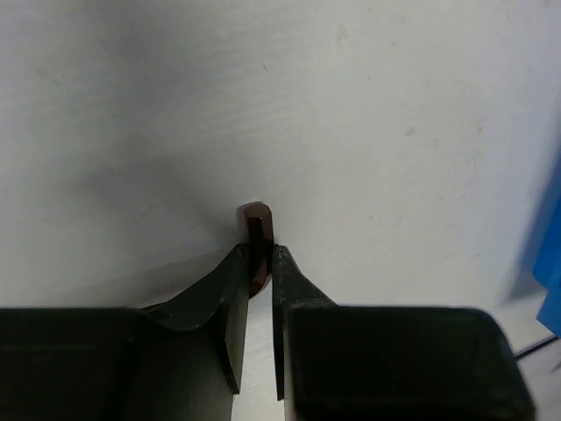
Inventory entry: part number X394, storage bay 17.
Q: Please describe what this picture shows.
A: Two dark gripper fingers are positioned around a small, dark brown, elongated object over a pale surface, with part of a blue object visible at the right edge.
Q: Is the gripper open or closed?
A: Nearly closed, with a narrow gap.
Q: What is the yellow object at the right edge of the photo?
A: The object there is blue, not yellow.
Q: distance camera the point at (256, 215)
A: Depth: 13.8 centimetres.
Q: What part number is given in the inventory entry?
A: X394
